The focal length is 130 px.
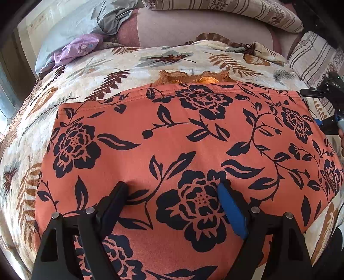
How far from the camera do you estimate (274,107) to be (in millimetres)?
162

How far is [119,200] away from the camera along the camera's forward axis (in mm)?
85

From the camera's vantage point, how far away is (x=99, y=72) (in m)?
0.27

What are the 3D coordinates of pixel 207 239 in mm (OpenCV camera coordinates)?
(26, 66, 76)

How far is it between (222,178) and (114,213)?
8.9 centimetres

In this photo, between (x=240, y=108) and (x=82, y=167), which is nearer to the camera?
(x=82, y=167)

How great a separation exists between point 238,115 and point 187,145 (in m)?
0.08

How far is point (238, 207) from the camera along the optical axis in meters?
0.07

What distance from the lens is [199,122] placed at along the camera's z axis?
5.58 inches

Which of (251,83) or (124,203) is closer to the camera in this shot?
(124,203)

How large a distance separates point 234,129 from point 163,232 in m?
0.12

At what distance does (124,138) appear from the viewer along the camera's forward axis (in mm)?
129

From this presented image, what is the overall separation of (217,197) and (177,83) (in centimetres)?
17.8

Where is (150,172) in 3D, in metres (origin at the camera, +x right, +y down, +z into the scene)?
(-0.018, 0.021, 0.111)

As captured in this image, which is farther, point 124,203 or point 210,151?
point 210,151

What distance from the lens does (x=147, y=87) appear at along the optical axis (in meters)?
0.20

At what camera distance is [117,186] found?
95 millimetres
